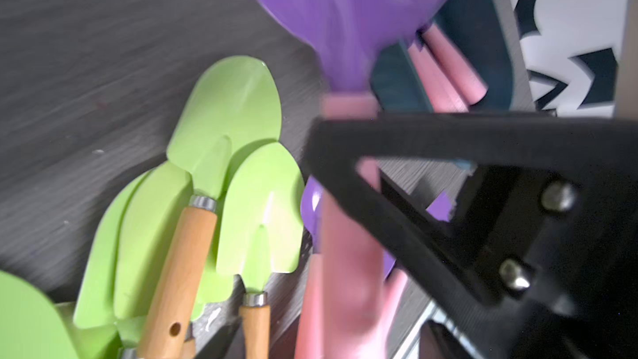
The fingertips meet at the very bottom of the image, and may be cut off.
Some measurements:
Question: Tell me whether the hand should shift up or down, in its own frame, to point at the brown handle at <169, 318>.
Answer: down

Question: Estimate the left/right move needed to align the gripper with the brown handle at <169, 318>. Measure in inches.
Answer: left 3

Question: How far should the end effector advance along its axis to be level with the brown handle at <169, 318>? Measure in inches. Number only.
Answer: 2

